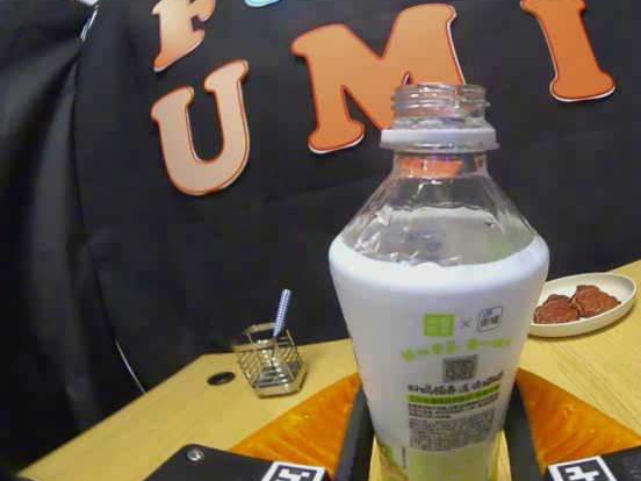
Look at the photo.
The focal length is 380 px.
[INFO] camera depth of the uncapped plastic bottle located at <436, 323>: 8.0 cm
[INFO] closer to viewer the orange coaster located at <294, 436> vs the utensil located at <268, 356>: the orange coaster
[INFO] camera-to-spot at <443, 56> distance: 61.0 cm
